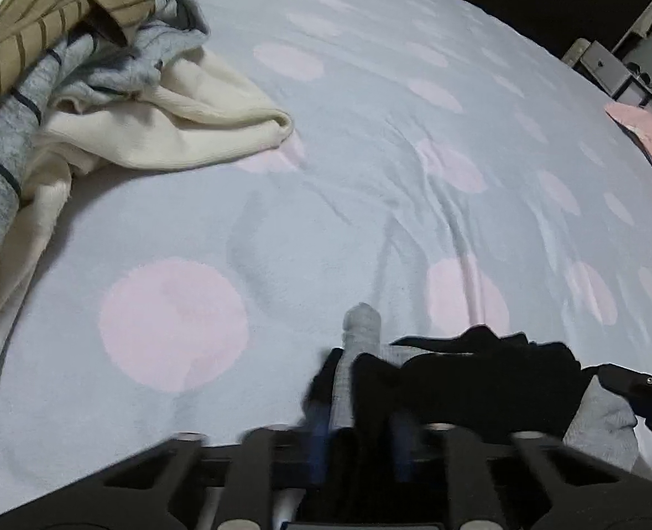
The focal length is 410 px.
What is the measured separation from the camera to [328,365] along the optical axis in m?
0.193

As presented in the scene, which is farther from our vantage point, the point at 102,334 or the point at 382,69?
the point at 382,69

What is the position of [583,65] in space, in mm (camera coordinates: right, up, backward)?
(1223, 1032, -1569)

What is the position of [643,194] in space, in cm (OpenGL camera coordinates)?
(62.0, 16.2, -63.2)

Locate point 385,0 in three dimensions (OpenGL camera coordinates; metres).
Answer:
(0.103, 0.524, -0.686)

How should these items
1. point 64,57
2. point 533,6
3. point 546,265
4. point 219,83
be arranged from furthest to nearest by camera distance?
point 533,6
point 546,265
point 219,83
point 64,57

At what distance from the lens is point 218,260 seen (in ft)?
0.698

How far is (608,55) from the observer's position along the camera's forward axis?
1395mm

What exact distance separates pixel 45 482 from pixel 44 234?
10.9 centimetres

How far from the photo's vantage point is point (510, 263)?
302 mm

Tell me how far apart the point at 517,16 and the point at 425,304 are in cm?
230.1

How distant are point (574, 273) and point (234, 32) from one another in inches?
16.61

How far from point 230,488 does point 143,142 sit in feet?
0.682

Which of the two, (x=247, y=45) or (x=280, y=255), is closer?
(x=280, y=255)

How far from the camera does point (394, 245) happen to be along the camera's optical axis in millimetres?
264

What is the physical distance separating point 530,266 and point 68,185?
1.078 feet

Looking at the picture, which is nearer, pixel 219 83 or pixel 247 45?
pixel 219 83

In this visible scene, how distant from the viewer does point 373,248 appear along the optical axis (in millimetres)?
256

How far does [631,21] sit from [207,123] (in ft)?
8.476

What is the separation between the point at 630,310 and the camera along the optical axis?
1.144ft

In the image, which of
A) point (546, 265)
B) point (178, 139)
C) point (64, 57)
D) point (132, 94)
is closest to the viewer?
point (64, 57)

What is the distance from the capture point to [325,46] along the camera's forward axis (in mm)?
429

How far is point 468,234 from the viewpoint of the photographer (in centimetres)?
29.7
